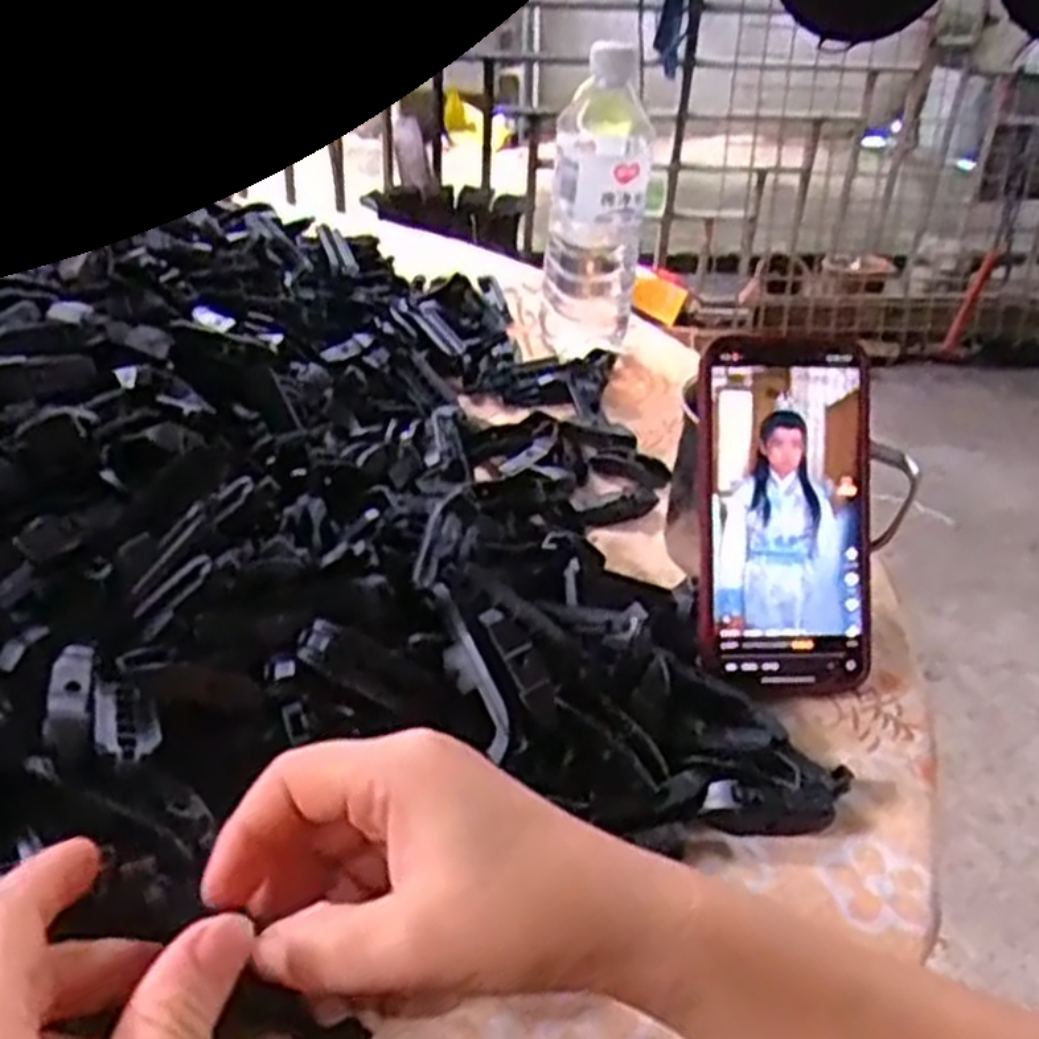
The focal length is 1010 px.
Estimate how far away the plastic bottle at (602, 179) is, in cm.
70.6
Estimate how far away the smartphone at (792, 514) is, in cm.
46.6
